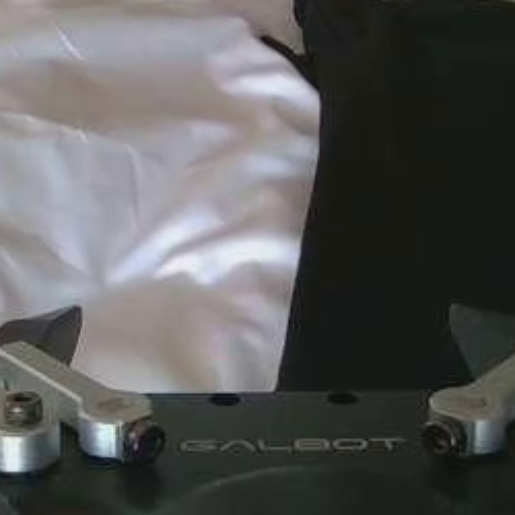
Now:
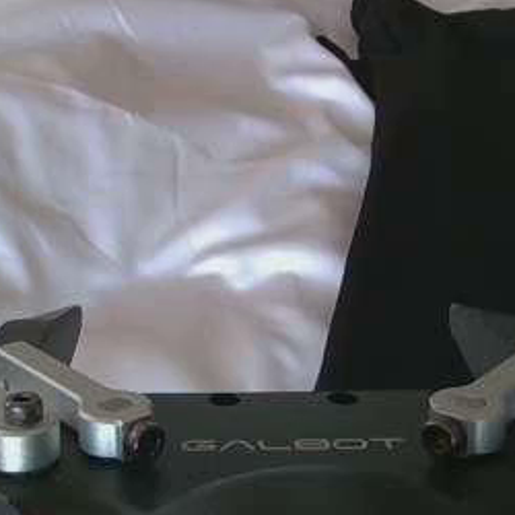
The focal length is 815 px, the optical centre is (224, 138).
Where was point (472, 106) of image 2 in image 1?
[414, 83]
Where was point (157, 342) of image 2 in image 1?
[131, 343]
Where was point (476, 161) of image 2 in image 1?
[421, 135]
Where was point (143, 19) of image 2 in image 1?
[89, 41]
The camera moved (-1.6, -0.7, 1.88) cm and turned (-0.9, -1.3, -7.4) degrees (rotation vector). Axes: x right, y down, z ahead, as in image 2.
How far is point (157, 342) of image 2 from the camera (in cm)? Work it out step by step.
In image 1: (131, 343)
Lens distortion: small
With the camera's turn undone = (131, 343) rotated by (0.9, 1.3, 7.4) degrees = (125, 317)
Parallax in x = 125 - 157 = -32 px
Pixels from centre = 125 - 224 = -99 px
Depth = (focal length * move right - pixels from centre * move ahead) / parallax = (815 * (-1.6) - (-99) * 1.88) / (-32) = (-1304 - (-186.12)) / (-32) = -1117.88 / (-32) = 34.9 cm
